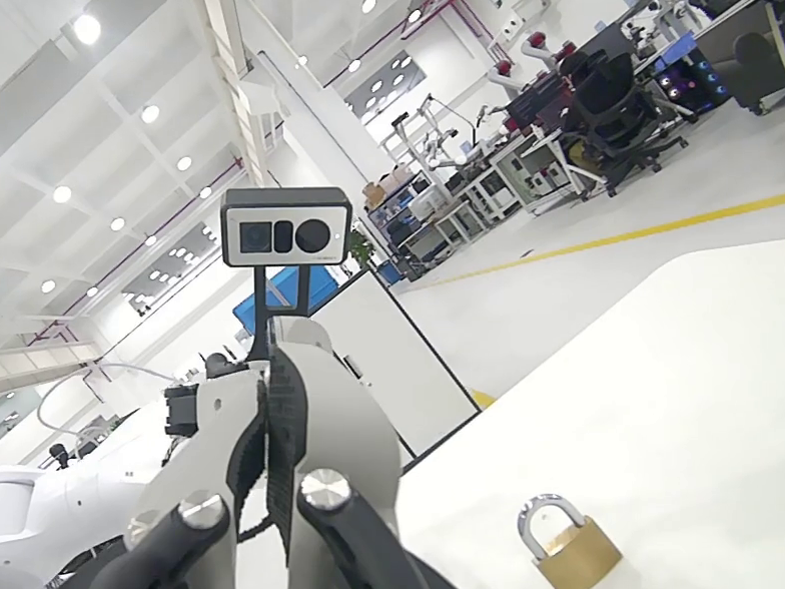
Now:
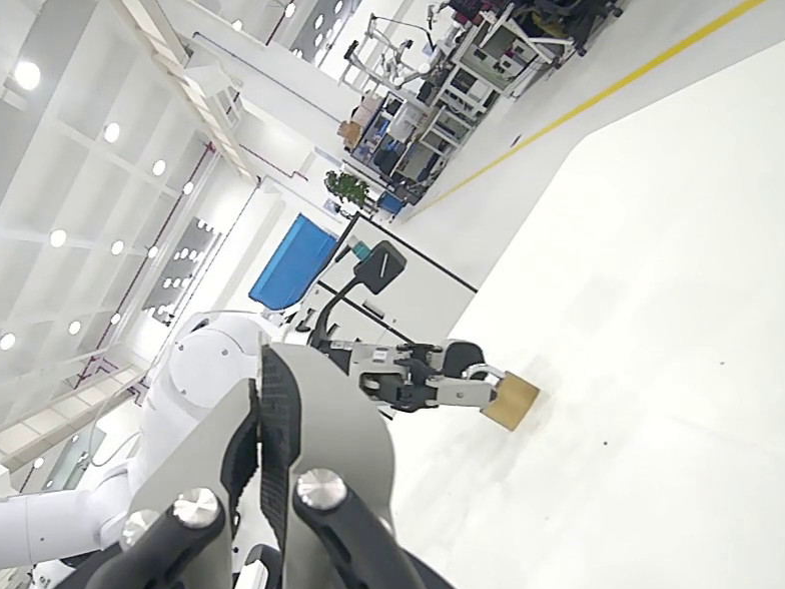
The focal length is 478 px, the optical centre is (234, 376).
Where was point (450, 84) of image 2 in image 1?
[479, 183]
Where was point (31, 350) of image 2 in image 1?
out of view
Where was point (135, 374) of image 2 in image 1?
[93, 351]
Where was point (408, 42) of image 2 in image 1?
[453, 131]
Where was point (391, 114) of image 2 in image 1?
[417, 192]
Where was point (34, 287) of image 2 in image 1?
[21, 237]
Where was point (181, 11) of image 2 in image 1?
[255, 27]
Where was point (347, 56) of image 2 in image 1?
[394, 124]
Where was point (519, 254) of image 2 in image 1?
[577, 358]
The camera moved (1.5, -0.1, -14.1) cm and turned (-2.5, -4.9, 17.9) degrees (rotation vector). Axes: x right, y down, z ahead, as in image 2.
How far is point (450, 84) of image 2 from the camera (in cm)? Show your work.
Same point in image 1: (479, 183)
Lens distortion: too large to triangulate
Estimated depth ≈ 546.3 cm
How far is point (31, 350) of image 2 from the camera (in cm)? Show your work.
Same point in image 1: out of view, so can't triangulate
Estimated depth ≈ 574.4 cm
